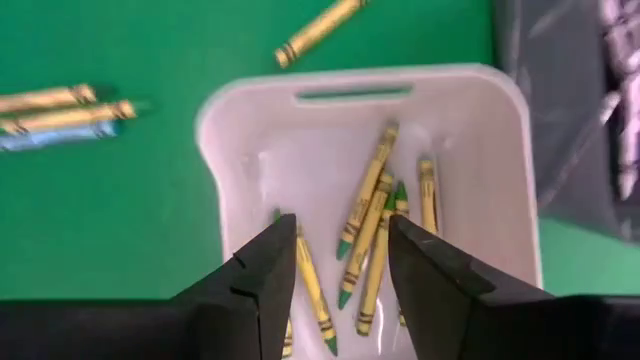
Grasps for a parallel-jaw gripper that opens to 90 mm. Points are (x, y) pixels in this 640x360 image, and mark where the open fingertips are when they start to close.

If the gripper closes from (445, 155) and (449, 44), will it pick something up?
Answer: Yes

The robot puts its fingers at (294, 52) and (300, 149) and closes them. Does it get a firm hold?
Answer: Yes

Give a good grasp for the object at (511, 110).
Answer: [[356, 154], [410, 39]]

